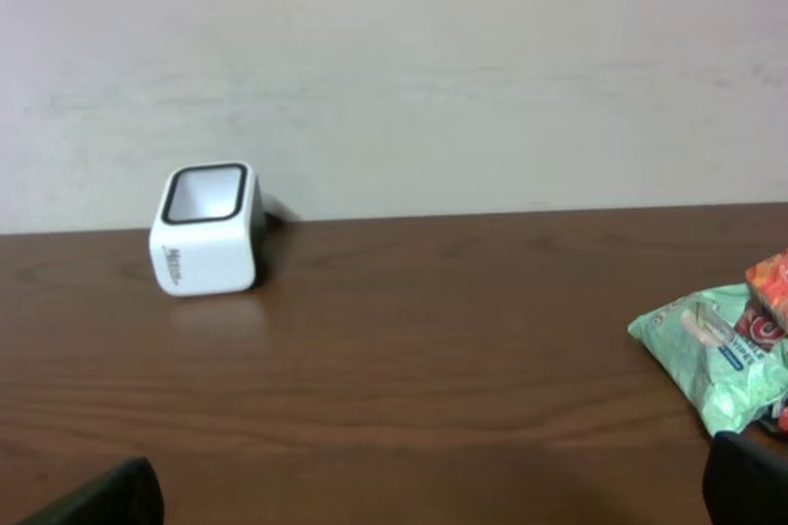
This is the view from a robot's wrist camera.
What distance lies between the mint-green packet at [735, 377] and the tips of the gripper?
That's about 0.274 m.
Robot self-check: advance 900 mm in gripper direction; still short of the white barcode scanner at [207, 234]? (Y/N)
N
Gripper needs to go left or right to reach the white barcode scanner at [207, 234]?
Pretty sure it's left.
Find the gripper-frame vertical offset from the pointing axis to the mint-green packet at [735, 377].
For the arm to point straight at the mint-green packet at [735, 377], its up/down shift in the gripper's frame is 0.095 m down.
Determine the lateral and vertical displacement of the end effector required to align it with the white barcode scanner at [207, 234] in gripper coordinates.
You'd move 0.185 m to the left and 0.072 m down.
